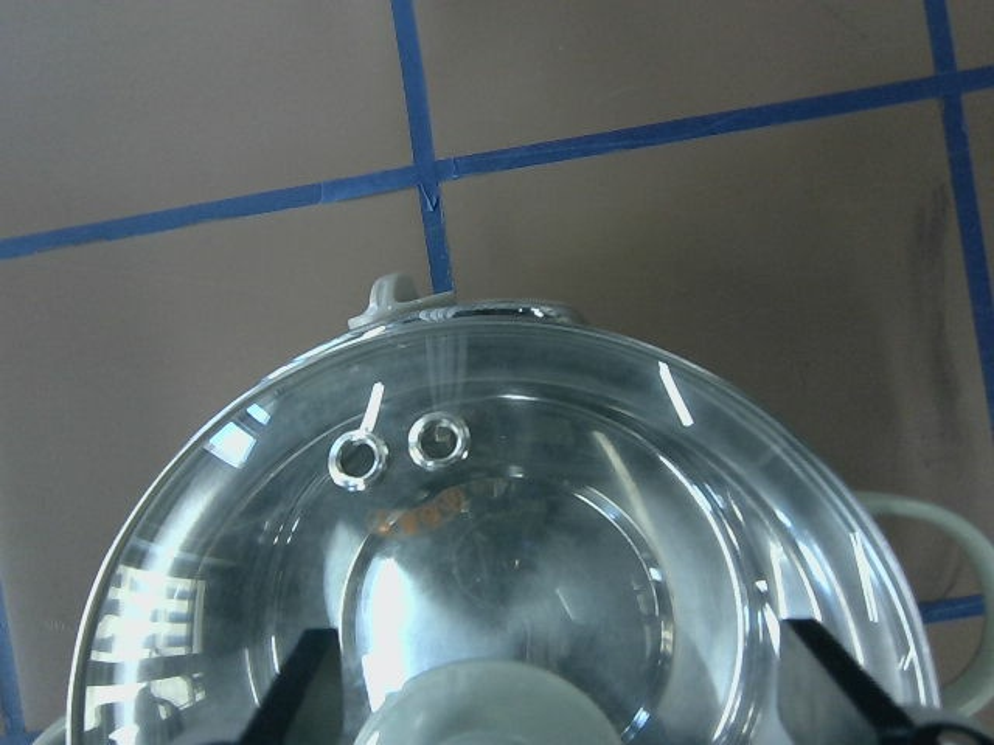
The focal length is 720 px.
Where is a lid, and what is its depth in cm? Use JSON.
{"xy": [463, 485], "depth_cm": 27.8}
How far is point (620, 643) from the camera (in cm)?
28.6
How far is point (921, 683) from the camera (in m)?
0.193
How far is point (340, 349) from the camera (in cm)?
20.4
